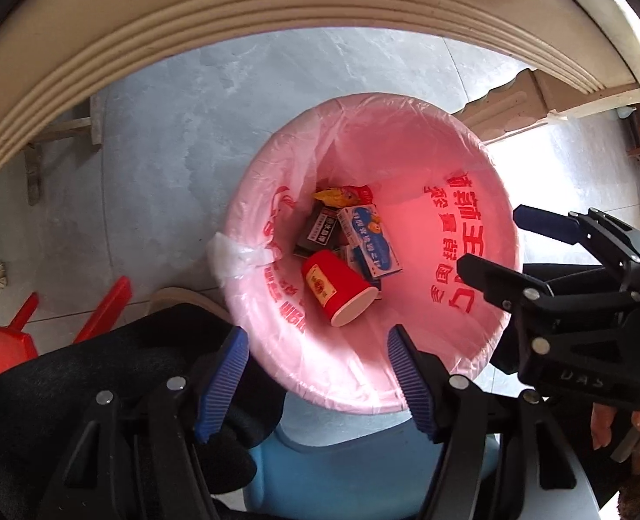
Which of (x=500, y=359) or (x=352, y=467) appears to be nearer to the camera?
(x=352, y=467)

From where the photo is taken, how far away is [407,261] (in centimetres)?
37.1

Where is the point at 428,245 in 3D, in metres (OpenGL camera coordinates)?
(0.143, 0.019, -0.333)

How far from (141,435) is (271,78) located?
0.524 metres

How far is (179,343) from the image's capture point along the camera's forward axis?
8.46 inches

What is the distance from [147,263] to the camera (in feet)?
1.333

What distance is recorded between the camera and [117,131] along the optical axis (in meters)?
0.366

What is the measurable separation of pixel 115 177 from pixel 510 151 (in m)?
0.871

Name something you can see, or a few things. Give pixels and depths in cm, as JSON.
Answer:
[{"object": "pink bag", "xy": [485, 202], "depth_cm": 22.0}, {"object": "yellow snack wrapper", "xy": [337, 196], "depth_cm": 35.2}, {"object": "grey tiled floor", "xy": [168, 137], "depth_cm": 38.8}, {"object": "dark box", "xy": [322, 233], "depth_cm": 37.5}, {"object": "red paper cup", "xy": [337, 289], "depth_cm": 31.3}]

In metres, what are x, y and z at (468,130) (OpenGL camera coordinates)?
(0.126, 0.110, -0.182)

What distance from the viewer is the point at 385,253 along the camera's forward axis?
0.373 m

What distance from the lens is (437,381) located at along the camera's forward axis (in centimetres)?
7.8

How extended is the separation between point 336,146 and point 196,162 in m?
0.299

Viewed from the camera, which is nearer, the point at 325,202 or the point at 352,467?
the point at 352,467

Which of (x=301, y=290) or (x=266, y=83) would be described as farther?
(x=266, y=83)

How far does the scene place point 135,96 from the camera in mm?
363

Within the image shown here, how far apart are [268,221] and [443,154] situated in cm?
17.4

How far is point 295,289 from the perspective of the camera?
310mm
